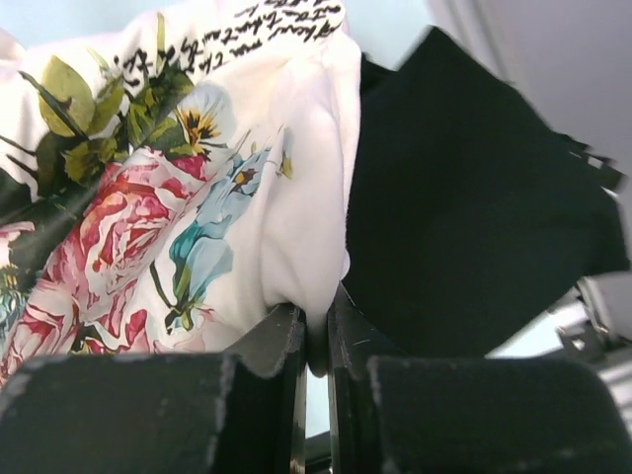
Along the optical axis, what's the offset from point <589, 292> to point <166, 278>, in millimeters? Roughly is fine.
Something like -301 mm.
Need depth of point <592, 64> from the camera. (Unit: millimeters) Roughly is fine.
It's roughly 323 mm from the lens.
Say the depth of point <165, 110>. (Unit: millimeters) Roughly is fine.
Point <165, 110> sits about 161 mm away.
